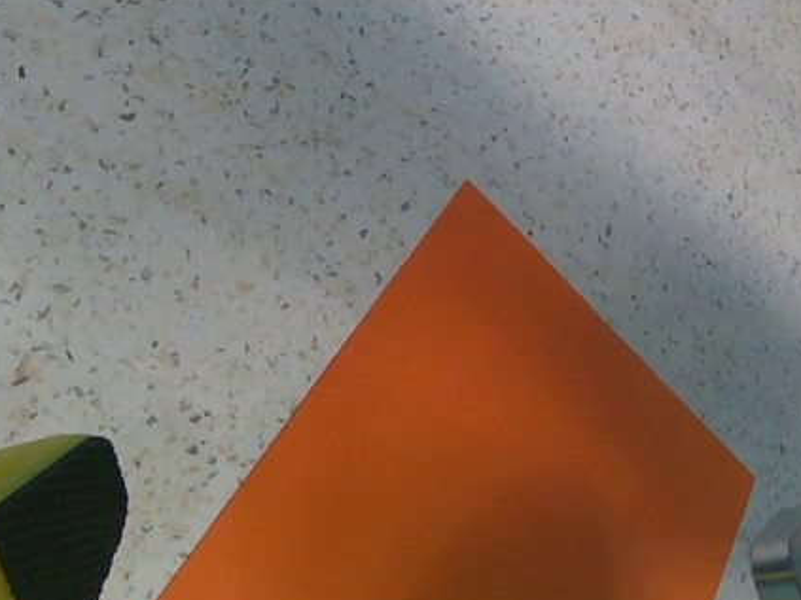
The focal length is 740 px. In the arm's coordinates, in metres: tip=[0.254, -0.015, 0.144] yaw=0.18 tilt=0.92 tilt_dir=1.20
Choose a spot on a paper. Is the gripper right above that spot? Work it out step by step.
Paper: at (481, 470)
Where the gripper would land: (193, 434)
Offset right in the image ≈ 0.097 m
Offset up in the image ≈ -0.013 m
Image right, in the arm's axes = (cos(yaw), sin(yaw)) = (cos(0.18), sin(0.18)) = (0.984, 0.179)
Image up, in the arm's axes = (-sin(yaw), cos(yaw)) = (-0.179, 0.984)
Move = offset right × image right + offset up × image up = 0.097 × (0.984, 0.179) + (-0.013) × (-0.179, 0.984) = (0.098, 0.005) m
New position = tip + move = (0.254, -0.015) + (0.098, 0.005) = (0.352, -0.010) m
Distance to move = √(0.098² + 0.005²) = 0.098 m
Lined up (within 0.02 m)? 0.098 ≥ 0.02, so no
